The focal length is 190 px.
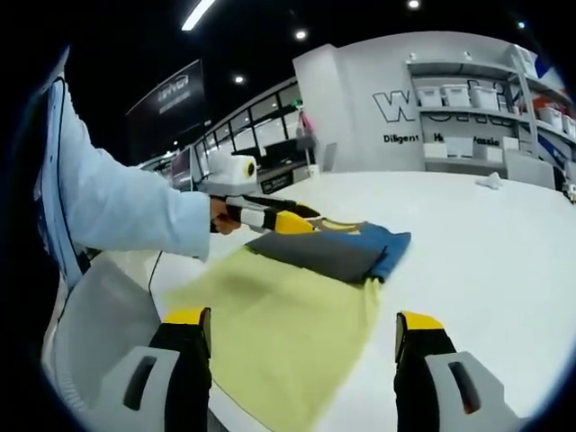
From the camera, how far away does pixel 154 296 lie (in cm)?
33.1

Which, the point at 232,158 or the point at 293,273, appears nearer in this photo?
the point at 232,158

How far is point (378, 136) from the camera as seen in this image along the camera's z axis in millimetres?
2332

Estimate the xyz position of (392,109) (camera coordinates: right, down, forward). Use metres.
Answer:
(1.270, -1.595, 2.016)

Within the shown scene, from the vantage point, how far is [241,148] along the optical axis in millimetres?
4808

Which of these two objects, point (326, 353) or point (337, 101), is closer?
point (326, 353)

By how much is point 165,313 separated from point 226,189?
0.28 meters

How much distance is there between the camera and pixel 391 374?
0.13 meters

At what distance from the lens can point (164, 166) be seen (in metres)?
4.76

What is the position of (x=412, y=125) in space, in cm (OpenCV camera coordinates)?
(151.0, -134.5, 195.9)

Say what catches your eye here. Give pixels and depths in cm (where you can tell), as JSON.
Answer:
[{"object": "light-blue sleeve", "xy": [126, 207]}, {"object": "pale yellow template", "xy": [279, 337], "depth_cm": 21.2}]

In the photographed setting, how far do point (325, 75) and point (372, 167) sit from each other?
62.06 inches

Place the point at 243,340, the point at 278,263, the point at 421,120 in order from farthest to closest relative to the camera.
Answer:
the point at 421,120
the point at 278,263
the point at 243,340

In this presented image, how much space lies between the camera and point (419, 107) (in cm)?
136.2

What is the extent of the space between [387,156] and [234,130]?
426.5 centimetres

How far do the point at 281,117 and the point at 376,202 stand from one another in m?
3.96

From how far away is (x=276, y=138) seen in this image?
158.15 inches

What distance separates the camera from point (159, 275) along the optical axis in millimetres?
421
